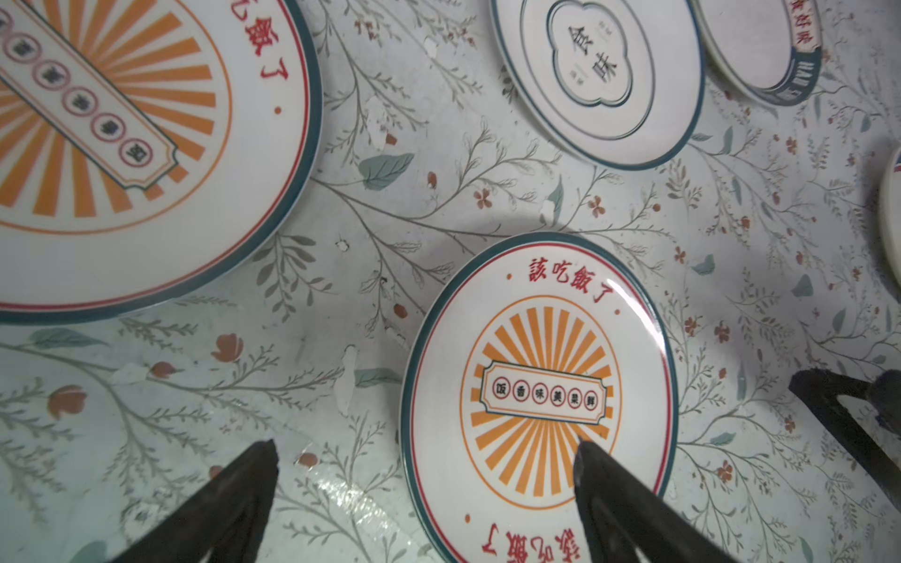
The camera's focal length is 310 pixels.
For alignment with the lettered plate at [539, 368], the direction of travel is right.
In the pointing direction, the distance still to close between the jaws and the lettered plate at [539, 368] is 0.078m.
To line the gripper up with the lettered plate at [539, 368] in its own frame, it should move 0.064m right and 0.038m down.
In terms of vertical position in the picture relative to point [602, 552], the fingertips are further up.
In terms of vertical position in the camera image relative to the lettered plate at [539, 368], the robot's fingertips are further down.
